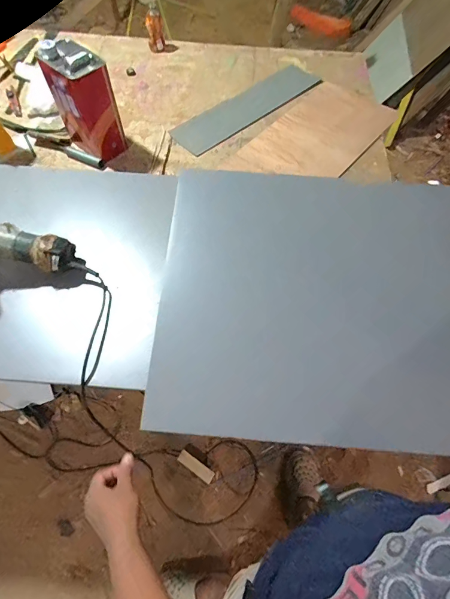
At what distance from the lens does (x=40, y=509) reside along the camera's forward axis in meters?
1.32

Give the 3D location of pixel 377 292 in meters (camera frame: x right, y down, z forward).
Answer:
(0.417, -0.020, 0.930)

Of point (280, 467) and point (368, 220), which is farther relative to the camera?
point (280, 467)

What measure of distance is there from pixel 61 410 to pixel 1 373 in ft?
2.87

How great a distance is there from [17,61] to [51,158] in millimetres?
534

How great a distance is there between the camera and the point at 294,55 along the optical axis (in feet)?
4.34

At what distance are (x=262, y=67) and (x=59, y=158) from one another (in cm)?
83.9

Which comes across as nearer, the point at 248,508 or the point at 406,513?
the point at 406,513

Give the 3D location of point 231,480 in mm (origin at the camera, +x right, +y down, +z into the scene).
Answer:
(28, 735, 1376)

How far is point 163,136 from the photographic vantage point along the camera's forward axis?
1083mm

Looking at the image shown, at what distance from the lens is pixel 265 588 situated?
0.50 metres

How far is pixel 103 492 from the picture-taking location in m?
0.56

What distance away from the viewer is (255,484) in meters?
1.37

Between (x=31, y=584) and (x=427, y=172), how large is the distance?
2910mm

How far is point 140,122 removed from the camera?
1.12 meters

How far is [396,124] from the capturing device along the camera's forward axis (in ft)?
7.01

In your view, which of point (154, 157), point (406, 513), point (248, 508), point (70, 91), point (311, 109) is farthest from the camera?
point (248, 508)

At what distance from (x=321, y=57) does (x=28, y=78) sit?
1.12 meters

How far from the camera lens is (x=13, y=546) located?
1240 millimetres

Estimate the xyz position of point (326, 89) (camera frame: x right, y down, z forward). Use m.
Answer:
(0.355, -0.737, 1.191)

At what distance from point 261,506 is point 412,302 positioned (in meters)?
0.98

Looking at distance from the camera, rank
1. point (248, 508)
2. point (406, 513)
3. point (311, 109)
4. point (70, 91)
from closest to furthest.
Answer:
1. point (406, 513)
2. point (70, 91)
3. point (311, 109)
4. point (248, 508)
